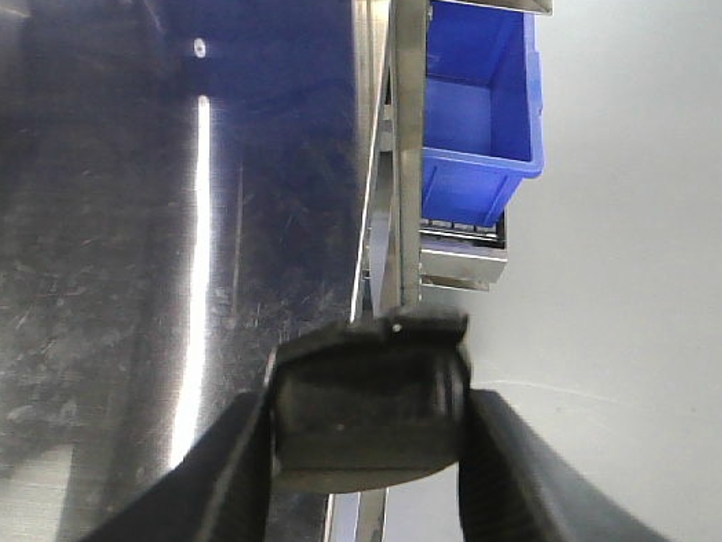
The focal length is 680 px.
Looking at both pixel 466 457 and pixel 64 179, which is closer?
pixel 466 457

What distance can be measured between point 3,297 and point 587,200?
4.009 feet

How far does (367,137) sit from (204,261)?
0.128m

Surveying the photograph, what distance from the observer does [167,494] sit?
82 millimetres

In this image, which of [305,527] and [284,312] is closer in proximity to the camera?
[305,527]

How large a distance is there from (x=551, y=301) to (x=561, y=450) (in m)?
0.283

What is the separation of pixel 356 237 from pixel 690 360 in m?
1.030

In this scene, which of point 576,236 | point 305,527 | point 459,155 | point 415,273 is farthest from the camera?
point 576,236

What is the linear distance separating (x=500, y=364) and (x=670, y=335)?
314mm

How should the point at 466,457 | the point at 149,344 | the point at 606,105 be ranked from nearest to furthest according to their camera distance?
the point at 466,457, the point at 149,344, the point at 606,105

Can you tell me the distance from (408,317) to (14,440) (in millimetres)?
288

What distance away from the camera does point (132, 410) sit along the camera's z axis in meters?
0.336

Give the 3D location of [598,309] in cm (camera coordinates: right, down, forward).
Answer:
(44.2, 7.2, 126.8)

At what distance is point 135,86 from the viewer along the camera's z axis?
455 millimetres

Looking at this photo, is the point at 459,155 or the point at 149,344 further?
the point at 459,155

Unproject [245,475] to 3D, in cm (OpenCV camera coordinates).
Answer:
(-1.6, 2.8, 9.5)

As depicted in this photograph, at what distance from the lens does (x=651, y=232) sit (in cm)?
134.7

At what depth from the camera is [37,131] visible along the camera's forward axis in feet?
1.436

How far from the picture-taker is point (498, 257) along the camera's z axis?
104.6cm

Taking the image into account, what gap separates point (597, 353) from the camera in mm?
1225

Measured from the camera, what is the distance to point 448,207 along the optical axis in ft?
3.437

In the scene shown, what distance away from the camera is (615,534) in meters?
0.075

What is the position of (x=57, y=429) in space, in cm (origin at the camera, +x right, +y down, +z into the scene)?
(-14.7, 7.7, 33.2)
